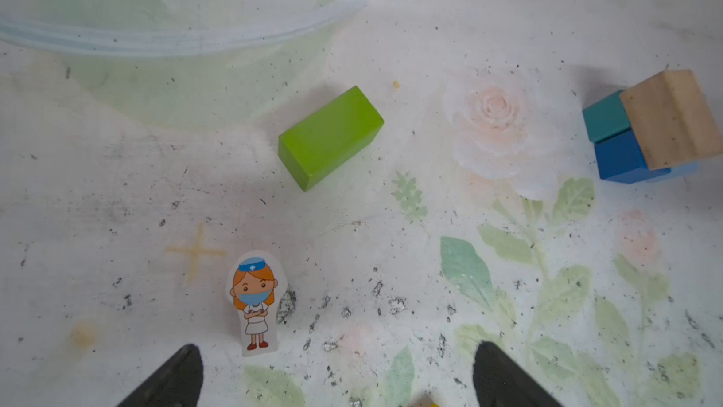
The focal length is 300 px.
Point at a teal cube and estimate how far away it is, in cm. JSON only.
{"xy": [607, 118], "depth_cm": 24.5}
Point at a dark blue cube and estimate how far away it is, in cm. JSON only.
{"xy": [620, 157], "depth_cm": 23.7}
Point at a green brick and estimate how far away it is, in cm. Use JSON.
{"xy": [330, 136], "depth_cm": 17.7}
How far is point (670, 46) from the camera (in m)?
0.316
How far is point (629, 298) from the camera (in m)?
0.227
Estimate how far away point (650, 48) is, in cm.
30.8
